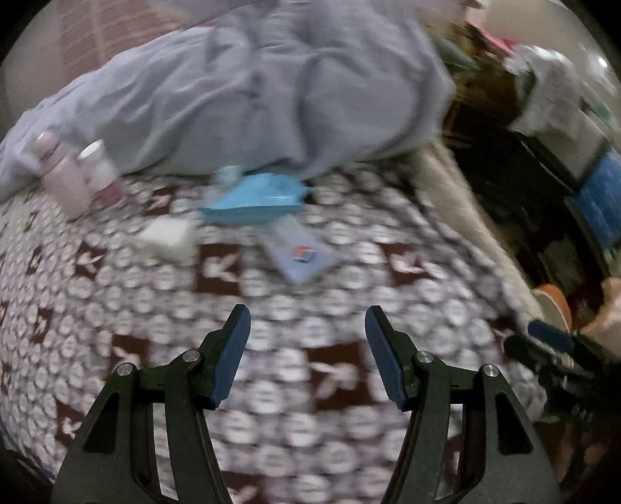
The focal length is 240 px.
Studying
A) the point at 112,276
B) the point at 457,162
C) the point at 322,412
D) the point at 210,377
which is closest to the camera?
the point at 210,377

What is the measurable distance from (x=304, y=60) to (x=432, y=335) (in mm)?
321

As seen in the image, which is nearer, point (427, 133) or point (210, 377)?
point (210, 377)

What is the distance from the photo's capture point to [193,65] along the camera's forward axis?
20.6 centimetres

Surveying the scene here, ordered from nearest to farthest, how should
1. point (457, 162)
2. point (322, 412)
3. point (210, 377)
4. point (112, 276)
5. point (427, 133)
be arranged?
point (210, 377) → point (322, 412) → point (112, 276) → point (427, 133) → point (457, 162)

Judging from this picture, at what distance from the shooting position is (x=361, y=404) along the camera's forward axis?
15.5cm

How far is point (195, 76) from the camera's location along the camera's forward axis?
0.207m

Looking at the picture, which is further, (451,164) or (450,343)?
(451,164)

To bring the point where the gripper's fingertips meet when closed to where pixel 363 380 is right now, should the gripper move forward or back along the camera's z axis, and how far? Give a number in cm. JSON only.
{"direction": "forward", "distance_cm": 3.7}

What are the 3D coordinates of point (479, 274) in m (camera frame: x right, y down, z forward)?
(0.188, 0.023, 0.211)

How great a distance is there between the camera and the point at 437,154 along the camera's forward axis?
0.268 metres

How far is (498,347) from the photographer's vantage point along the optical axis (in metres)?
0.168

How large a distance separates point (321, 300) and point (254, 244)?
0.093 metres

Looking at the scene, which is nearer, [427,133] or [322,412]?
[322,412]

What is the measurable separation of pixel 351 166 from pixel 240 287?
0.691ft

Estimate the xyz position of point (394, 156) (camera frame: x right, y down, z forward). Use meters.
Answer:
(0.123, -0.136, 0.300)

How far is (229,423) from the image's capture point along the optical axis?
147 millimetres

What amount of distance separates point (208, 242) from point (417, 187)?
0.261 metres

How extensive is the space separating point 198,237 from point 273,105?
170mm

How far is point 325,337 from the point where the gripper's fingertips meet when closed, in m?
0.073

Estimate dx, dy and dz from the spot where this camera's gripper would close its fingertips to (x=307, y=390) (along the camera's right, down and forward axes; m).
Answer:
(0.001, 0.073, 0.035)

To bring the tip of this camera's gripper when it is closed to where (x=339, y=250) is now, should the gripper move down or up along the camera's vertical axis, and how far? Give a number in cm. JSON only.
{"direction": "up", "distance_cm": 3.8}

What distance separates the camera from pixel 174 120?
216 mm

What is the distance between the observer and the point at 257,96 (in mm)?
224

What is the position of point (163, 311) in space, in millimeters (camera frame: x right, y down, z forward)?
(-141, 57, 199)

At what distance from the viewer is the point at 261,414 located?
0.153m

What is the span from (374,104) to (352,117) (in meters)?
0.032
